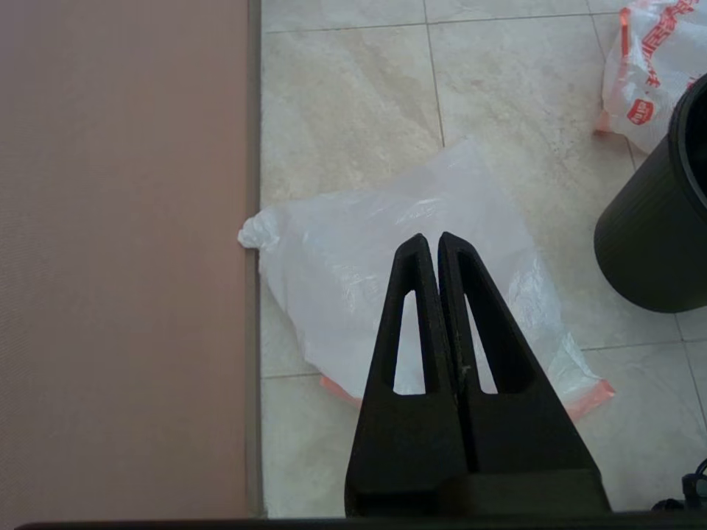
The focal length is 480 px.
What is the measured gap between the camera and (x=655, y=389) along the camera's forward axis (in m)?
0.643

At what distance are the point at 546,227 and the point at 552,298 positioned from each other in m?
0.151

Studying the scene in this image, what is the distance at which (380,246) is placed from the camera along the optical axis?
593mm

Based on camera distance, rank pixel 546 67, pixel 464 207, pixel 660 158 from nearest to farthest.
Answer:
pixel 660 158, pixel 464 207, pixel 546 67

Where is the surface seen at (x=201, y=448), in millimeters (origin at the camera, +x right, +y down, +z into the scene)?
(-151, 182, 488)

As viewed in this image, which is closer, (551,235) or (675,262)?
(675,262)

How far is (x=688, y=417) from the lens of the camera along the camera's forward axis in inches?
24.77

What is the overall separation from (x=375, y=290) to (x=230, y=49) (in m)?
0.416

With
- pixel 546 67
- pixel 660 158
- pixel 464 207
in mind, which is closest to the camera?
pixel 660 158

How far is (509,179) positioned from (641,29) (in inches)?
10.51

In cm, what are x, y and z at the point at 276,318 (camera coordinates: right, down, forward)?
(-11.3, 7.8, 71.8)

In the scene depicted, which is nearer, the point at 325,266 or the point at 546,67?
the point at 325,266

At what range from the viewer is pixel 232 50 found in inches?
27.79

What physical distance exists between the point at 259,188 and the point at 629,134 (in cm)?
58.0

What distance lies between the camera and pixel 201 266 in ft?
1.721

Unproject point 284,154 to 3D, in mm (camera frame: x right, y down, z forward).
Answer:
(-112, -180, 798)

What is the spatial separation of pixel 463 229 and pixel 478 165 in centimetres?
13.1

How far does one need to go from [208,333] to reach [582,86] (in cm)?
74.9

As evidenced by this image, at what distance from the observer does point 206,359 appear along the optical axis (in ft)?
1.702

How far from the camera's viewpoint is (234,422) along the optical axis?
1.873 ft

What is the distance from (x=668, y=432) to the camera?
625mm

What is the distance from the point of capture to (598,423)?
0.635 m
